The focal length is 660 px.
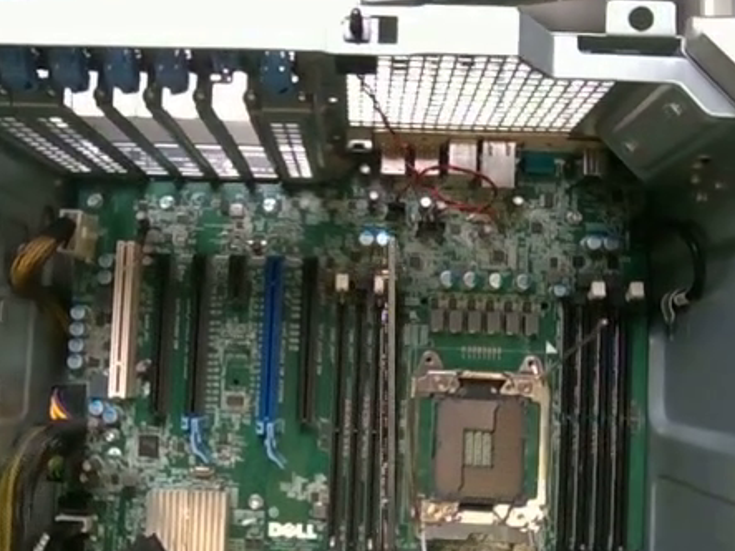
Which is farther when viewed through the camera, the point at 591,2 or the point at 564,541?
the point at 591,2

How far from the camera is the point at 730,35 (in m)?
0.230

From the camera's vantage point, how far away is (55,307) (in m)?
0.351

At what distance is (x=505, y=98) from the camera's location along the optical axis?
0.299 meters

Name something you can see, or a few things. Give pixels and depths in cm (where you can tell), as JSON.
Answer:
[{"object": "CPU socket", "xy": [478, 438], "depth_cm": 35.6}, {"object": "ram", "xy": [390, 404]}]

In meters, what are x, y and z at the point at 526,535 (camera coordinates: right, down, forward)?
(0.085, 0.138, 0.341)

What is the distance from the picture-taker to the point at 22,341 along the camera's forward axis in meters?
0.325

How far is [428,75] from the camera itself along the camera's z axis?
28.0 cm

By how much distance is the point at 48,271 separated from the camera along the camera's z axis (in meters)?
0.352

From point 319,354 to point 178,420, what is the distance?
0.087 metres

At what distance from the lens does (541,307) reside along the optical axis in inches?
14.40

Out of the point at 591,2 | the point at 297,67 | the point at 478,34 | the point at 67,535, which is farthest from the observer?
the point at 591,2

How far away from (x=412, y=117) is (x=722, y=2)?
226 millimetres

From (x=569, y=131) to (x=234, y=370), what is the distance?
0.713 ft

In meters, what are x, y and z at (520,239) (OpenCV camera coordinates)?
(0.085, -0.019, 0.371)

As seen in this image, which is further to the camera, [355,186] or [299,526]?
[355,186]

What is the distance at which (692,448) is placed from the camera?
12.35 inches

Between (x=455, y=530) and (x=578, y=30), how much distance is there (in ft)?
0.991
